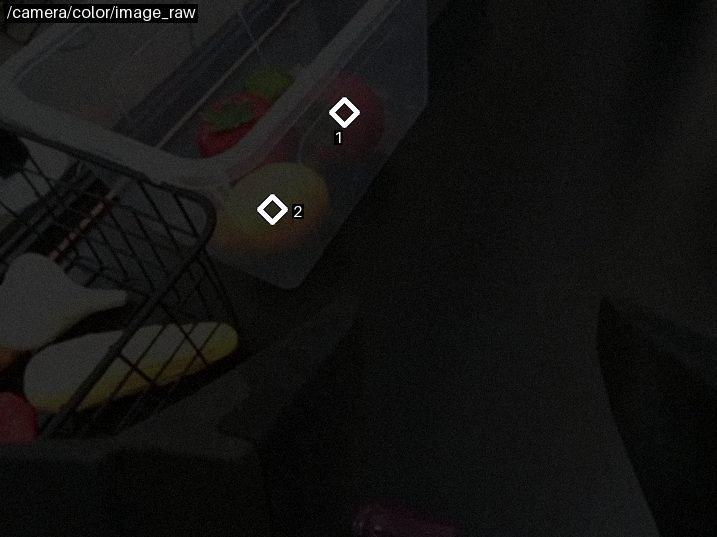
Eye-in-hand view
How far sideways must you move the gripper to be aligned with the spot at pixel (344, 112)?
6.5 cm to the left.

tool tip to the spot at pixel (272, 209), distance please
Distance is 25.2 cm.

